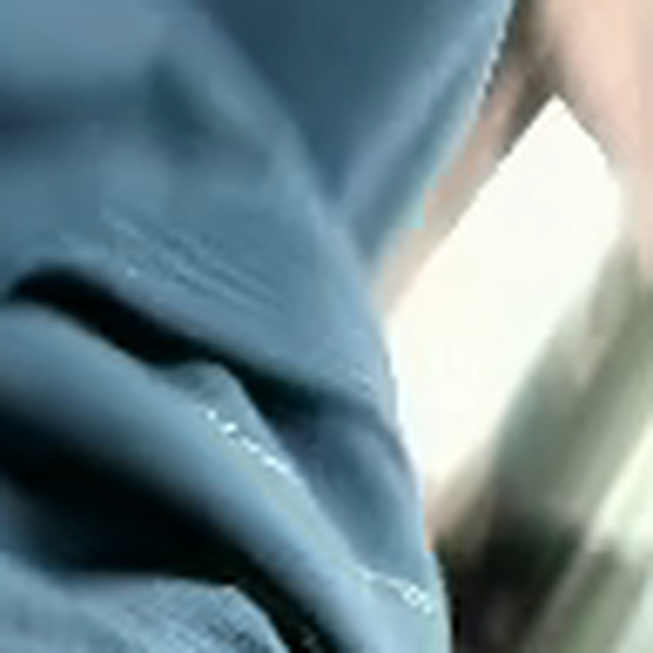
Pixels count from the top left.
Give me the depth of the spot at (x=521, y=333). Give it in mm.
approx. 562 mm
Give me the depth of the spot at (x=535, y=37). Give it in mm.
approx. 557 mm
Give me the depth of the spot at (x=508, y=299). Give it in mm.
approx. 552 mm
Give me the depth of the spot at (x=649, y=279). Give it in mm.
approx. 639 mm
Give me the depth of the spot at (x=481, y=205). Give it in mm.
approx. 534 mm
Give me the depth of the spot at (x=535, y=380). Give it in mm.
approx. 572 mm
